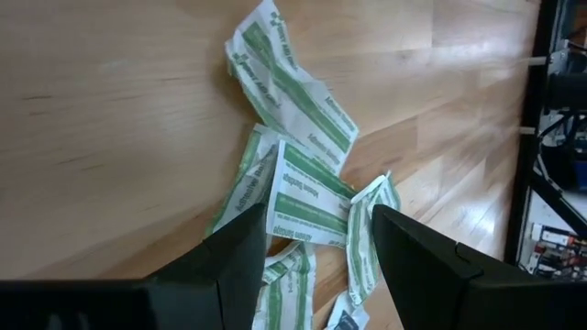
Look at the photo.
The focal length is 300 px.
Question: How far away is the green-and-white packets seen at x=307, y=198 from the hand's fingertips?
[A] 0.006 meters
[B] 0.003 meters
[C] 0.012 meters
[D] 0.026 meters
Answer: [D] 0.026 meters

